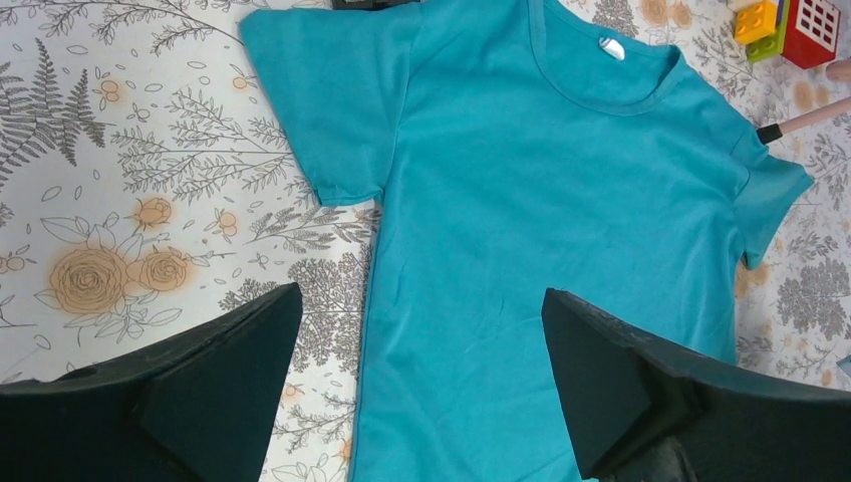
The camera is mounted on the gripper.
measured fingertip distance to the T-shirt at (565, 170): 29.7 cm
